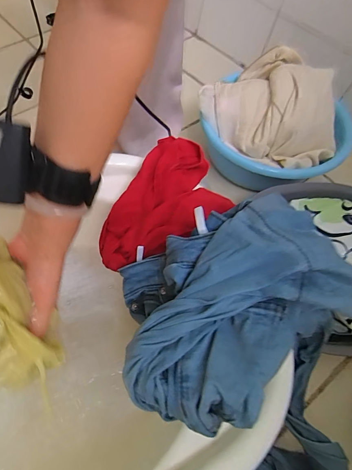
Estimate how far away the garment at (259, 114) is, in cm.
60.6
